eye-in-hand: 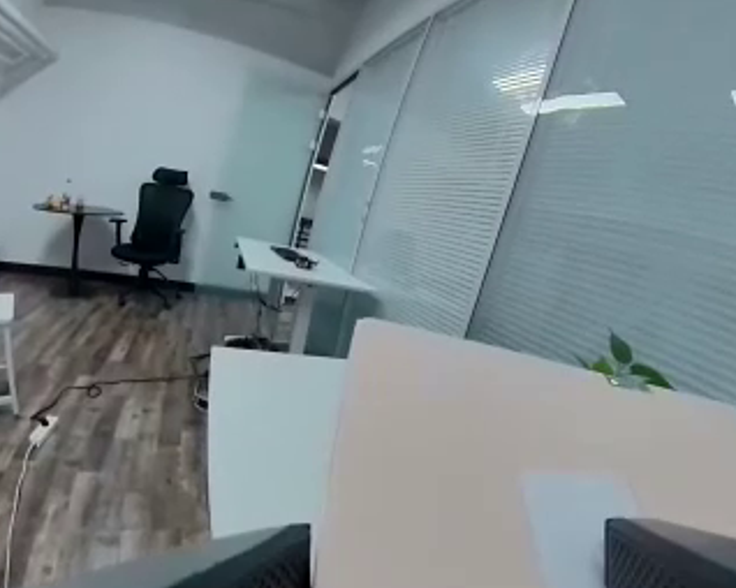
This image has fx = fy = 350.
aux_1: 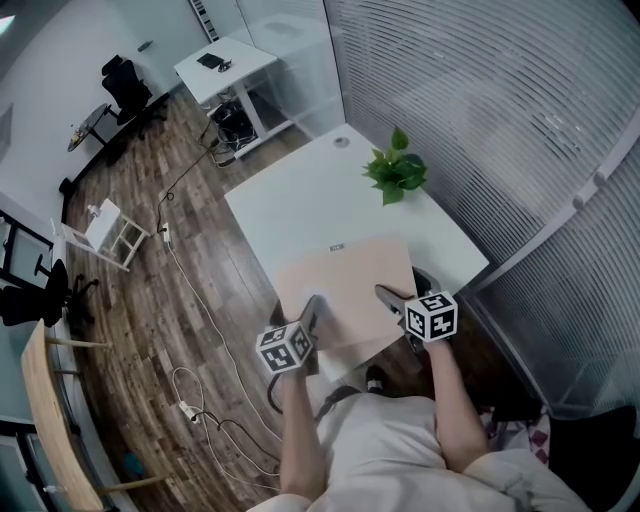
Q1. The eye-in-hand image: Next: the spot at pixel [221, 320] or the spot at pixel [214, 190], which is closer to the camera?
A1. spot at pixel [221, 320]

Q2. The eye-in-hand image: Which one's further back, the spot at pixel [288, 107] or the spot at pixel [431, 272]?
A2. spot at pixel [288, 107]

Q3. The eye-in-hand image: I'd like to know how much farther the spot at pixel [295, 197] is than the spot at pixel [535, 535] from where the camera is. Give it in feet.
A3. 12.8

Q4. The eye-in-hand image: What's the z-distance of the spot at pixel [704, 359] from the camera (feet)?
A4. 1.5

